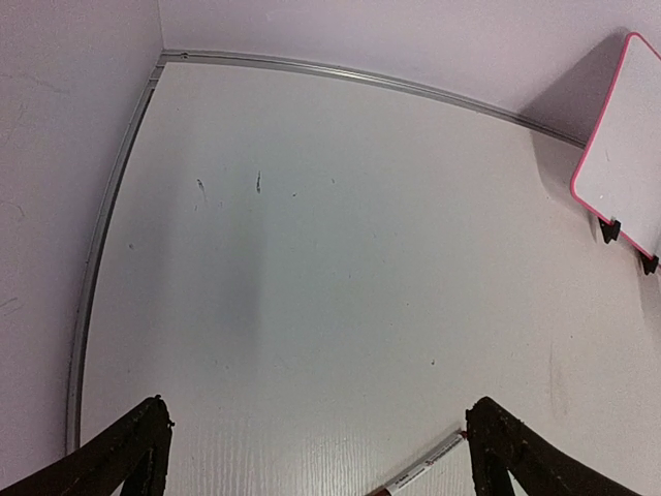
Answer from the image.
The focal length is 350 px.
> Is the whiteboard at 343,260 down or up from the marker at 458,436 as it appears in the image?
Up
> In the frame, is the whiteboard at 343,260 left or right of the gripper jaws?
Right
> Given that the whiteboard at 343,260 won't move, must the marker at 458,436 go left or right to reach it?
Left
